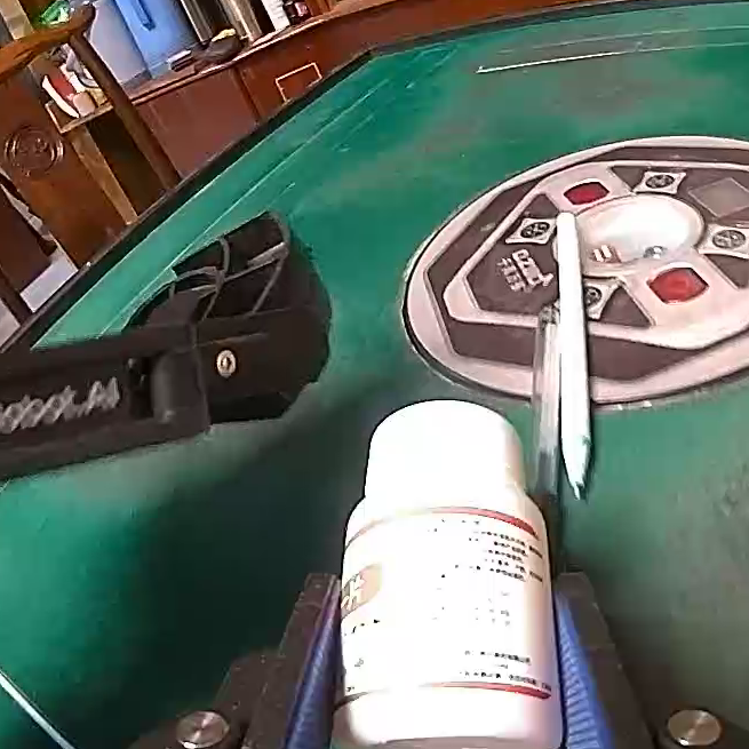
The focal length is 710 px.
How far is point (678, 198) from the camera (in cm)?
27.9
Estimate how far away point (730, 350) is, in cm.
20.7
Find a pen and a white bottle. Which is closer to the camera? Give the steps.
Pen: pixel (564, 360), depth ≈ 21.9 cm
White bottle: pixel (451, 588), depth ≈ 10.3 cm
Comparison: 10.3 < 21.9
Closer to the camera: white bottle
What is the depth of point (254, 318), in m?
0.153
